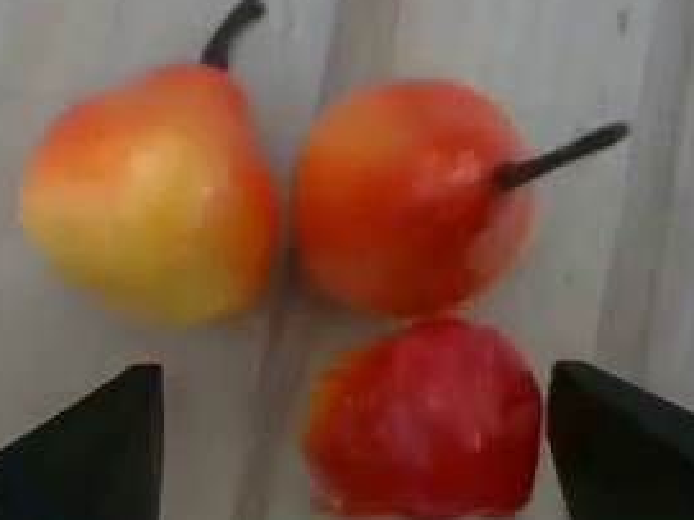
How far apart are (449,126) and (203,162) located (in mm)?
28

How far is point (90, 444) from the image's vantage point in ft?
0.257

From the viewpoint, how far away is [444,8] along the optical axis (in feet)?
0.407

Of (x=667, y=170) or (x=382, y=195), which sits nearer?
(x=382, y=195)

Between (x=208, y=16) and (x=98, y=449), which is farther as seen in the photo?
(x=208, y=16)

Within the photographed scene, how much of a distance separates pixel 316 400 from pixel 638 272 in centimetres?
5.3

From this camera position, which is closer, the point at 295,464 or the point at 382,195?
the point at 382,195

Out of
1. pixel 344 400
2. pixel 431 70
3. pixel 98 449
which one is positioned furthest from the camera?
pixel 431 70

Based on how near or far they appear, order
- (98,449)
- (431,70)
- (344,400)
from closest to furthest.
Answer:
(98,449) < (344,400) < (431,70)

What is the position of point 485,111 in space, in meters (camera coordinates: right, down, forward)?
(0.016, -0.018, 0.102)

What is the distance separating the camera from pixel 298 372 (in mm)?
118

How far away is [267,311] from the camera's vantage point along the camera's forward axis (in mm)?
117

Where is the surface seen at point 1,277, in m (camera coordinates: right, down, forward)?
(-0.049, 0.003, 0.114)

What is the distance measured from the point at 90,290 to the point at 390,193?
37mm

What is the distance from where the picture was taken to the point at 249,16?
120 mm

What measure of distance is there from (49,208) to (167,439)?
0.041 m

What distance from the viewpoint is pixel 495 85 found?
0.124m

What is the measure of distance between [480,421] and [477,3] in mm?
64

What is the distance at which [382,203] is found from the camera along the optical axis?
94 millimetres

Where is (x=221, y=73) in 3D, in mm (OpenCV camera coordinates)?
(-17, -25, 108)

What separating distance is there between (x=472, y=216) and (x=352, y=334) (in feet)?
0.111

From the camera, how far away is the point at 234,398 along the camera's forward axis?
117mm

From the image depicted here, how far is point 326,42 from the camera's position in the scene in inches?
4.78
